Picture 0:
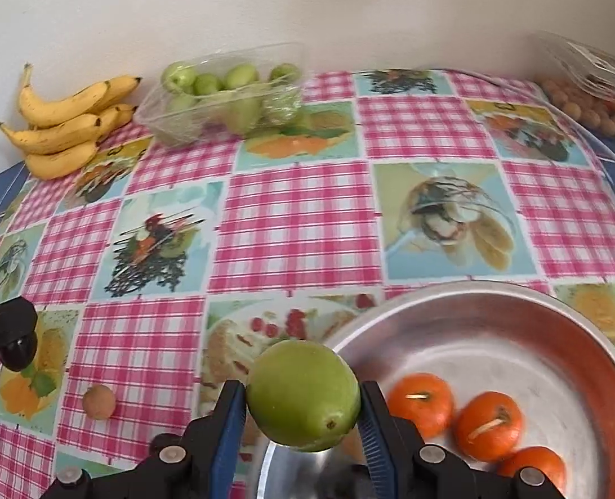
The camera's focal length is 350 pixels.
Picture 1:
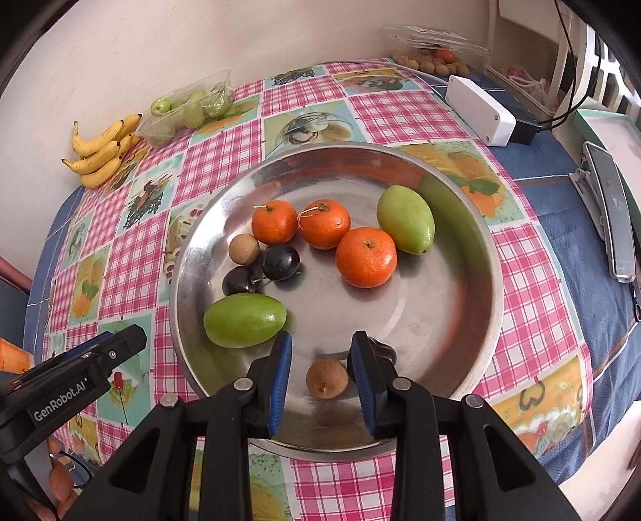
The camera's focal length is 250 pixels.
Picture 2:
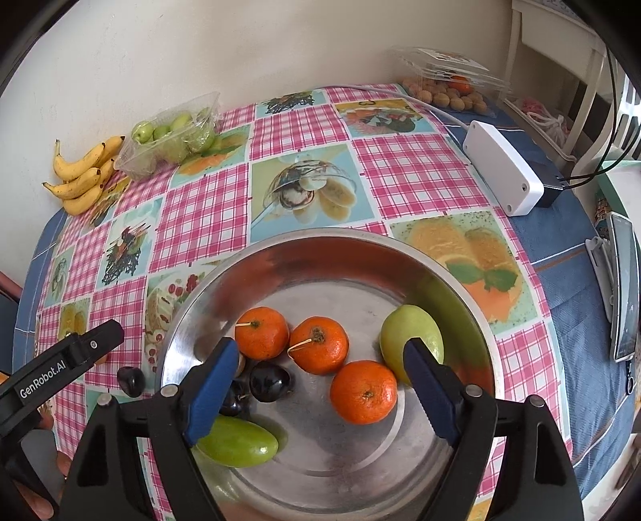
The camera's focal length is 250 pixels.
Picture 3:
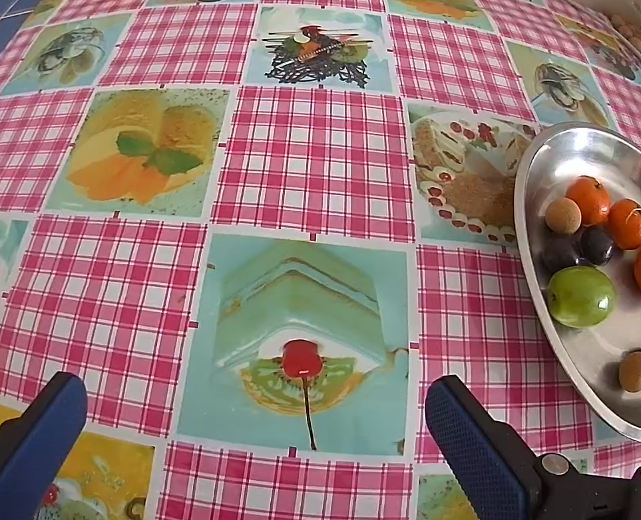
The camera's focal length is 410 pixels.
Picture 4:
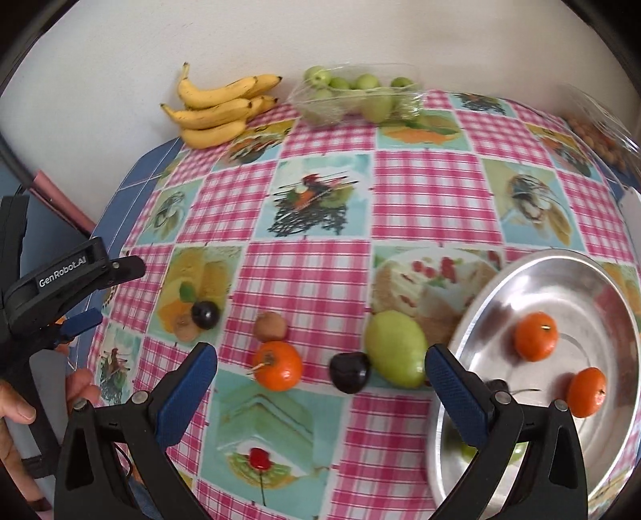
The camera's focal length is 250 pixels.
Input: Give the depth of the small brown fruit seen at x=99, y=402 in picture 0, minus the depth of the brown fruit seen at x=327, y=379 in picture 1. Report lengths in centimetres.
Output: 5.0
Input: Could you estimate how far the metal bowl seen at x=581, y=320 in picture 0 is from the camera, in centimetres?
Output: 15.1
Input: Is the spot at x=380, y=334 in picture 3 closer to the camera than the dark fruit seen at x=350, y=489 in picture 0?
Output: no
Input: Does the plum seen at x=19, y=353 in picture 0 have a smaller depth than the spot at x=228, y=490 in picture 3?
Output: yes
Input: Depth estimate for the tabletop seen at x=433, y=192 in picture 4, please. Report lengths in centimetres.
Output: 21.2
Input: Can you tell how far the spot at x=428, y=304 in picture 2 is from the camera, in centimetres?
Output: 15.6
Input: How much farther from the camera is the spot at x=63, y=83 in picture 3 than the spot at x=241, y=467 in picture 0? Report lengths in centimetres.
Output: 11.4
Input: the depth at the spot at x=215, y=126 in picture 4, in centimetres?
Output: 35.5
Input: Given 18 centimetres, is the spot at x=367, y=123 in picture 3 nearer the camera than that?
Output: no
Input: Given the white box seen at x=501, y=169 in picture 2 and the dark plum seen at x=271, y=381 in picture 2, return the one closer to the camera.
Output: dark plum
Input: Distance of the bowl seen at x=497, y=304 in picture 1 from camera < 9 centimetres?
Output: no
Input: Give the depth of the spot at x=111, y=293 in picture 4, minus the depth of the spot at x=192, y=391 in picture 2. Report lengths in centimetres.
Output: 22.7
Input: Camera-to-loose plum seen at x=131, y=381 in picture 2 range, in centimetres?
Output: 15.3
